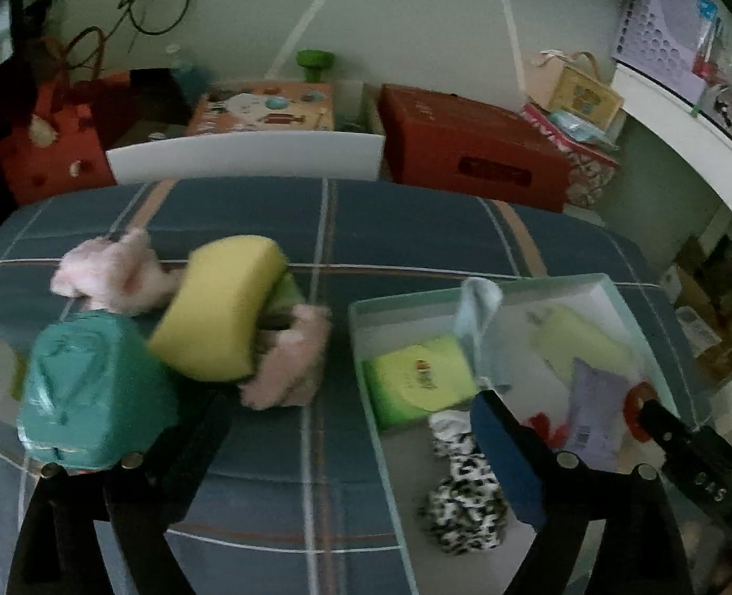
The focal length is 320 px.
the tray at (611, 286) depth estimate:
11.0 in
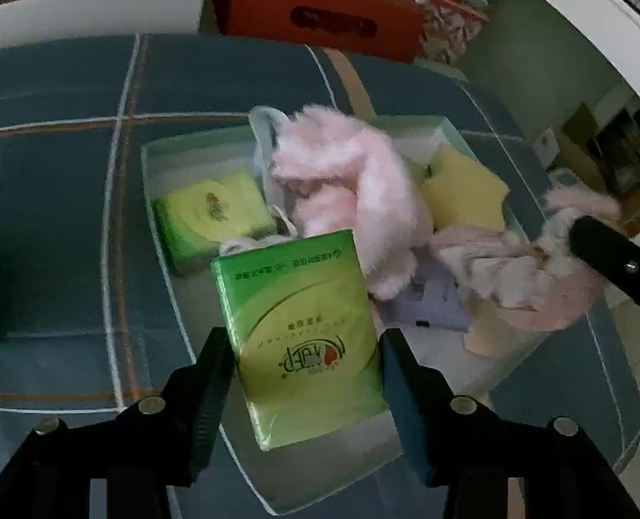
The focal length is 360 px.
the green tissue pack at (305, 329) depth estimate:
4.2 in
